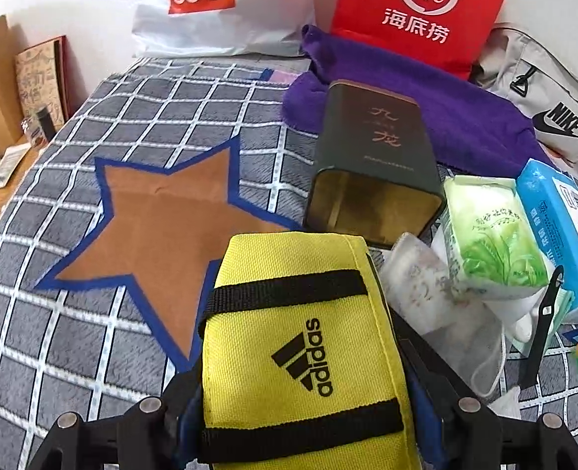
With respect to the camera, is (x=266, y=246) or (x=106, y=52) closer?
(x=266, y=246)

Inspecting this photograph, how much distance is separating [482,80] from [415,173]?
1.349 feet

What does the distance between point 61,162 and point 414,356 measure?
0.30m

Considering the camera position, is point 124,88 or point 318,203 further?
point 124,88

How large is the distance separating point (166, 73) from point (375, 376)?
1.228 feet

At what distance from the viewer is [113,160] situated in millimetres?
222

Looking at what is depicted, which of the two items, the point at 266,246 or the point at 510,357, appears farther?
the point at 510,357

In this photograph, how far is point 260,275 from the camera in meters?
0.10

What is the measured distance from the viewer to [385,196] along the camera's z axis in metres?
0.17

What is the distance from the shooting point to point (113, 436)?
59mm

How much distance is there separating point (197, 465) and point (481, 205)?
0.676ft

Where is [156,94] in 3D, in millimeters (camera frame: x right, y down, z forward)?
(-145, -155, 286)

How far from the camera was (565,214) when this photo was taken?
188 mm

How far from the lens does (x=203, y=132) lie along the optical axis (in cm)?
25.7

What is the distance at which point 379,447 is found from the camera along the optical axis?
6.9 cm

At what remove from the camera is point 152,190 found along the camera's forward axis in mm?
208

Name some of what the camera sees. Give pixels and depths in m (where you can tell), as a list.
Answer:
- dark tin box (374, 160): 0.165 m
- black strap (543, 324): 0.147 m
- white mask (438, 304): 0.170 m
- grey Nike bag (557, 110)
- checked blanket (41, 334)
- blue tissue pack (567, 230): 0.180 m

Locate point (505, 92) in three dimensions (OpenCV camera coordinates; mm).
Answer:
(343, -246, 365)
